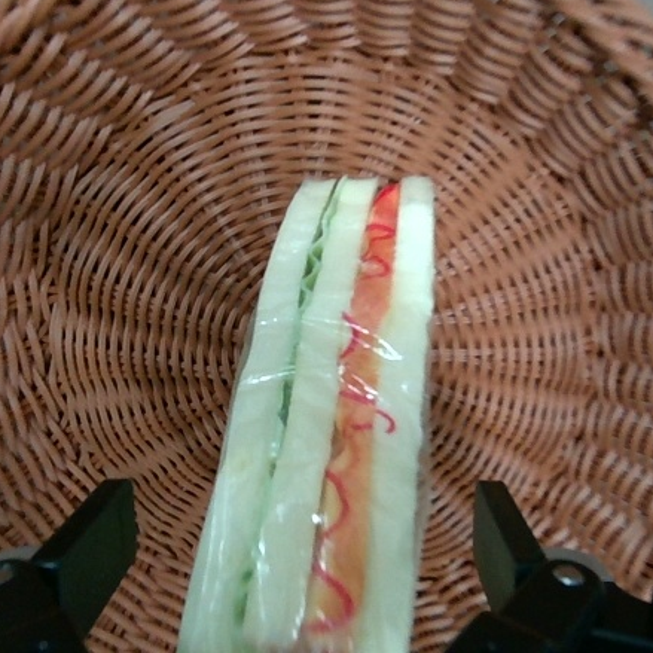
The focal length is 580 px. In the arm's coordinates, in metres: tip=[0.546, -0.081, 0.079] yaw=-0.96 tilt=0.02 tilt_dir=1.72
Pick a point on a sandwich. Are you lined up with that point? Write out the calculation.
Sandwich: at (341, 385)
Where the gripper would land: (309, 488)
Gap right in the picture ~ 0.010 m
Gap up in the picture ~ 0.033 m
Picture right, in the arm's axes = (cos(yaw), sin(yaw)) = (cos(-0.96), sin(-0.96)) = (0.574, -0.819)
Picture up, in the arm's axes = (-sin(yaw), cos(yaw)) = (0.819, 0.574)
Move = gap right * picture right + gap up * picture up = 0.010 * (0.574, -0.819) + 0.033 * (0.819, 0.574) = (0.033, 0.011) m
New position = tip + move = (0.546, -0.081) + (0.033, 0.011) = (0.579, -0.070) m
Distance to move = sqrt(0.033**2 + 0.011**2) = 0.035 m
Lined up (within 0.02 m)? 0.035 >= 0.02, so no
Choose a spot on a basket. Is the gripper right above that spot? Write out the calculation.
Basket: at (82, 237)
Where the gripper would land: (309, 488)
Gap right in the picture ~ -0.092 m
Gap up in the picture ~ 0.069 m
Picture right, in the arm's axes = (cos(yaw), sin(yaw)) = (cos(-0.96), sin(-0.96)) = (0.574, -0.819)
Picture up, in the arm's axes = (-sin(yaw), cos(yaw)) = (0.819, 0.574)
Move = gap right * picture right + gap up * picture up = -0.092 * (0.574, -0.819) + 0.069 * (0.819, 0.574) = (0.004, 0.115) m
New position = tip + move = (0.546, -0.081) + (0.004, 0.115) = (0.550, 0.034) m
Distance to move = sqrt(0.004**2 + 0.115**2) = 0.115 m
Lined up (within 0.02 m)? 0.115 >= 0.02, so no
